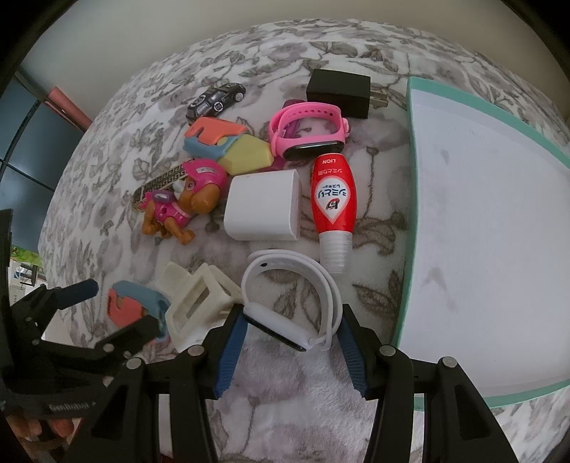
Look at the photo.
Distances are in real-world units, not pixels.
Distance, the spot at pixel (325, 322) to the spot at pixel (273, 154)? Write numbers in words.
eleven centimetres
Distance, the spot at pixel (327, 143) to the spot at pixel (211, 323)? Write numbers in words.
fourteen centimetres
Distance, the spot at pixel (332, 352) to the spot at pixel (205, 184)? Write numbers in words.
thirteen centimetres
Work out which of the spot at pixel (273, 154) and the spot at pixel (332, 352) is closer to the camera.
the spot at pixel (332, 352)
